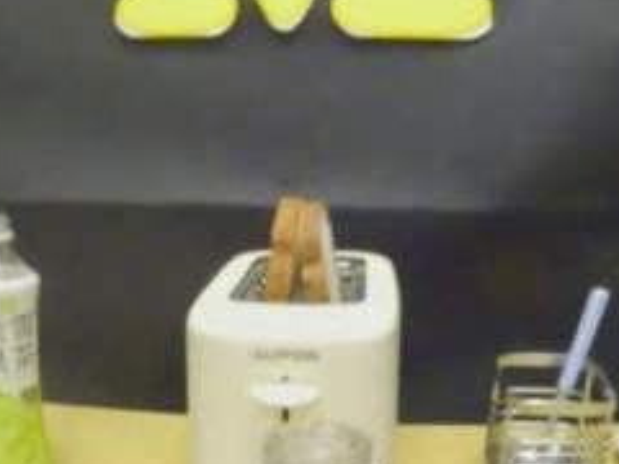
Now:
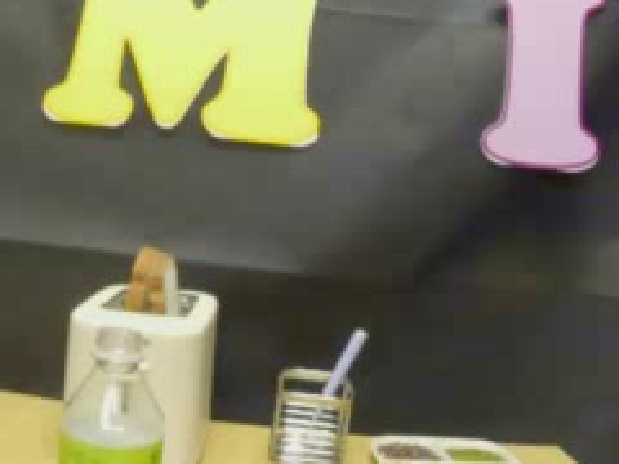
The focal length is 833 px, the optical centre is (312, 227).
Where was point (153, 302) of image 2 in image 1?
[308, 282]
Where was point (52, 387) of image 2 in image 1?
[168, 406]
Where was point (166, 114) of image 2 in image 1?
[283, 12]
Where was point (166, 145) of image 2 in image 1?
[288, 54]
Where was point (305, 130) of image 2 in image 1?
[474, 16]
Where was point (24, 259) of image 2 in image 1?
[120, 225]
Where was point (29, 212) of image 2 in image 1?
[117, 162]
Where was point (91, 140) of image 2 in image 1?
[187, 58]
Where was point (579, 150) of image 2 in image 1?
out of view
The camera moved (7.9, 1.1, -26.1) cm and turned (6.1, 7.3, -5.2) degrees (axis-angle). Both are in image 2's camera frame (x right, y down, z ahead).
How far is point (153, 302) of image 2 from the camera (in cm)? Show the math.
In image 1: (308, 282)
Lens distortion: too large to triangulate
Depth by eye ≈ 80.4 cm
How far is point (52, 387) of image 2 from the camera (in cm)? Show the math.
In image 1: (168, 406)
Lens distortion: too large to triangulate
Depth by eye ≈ 96.7 cm
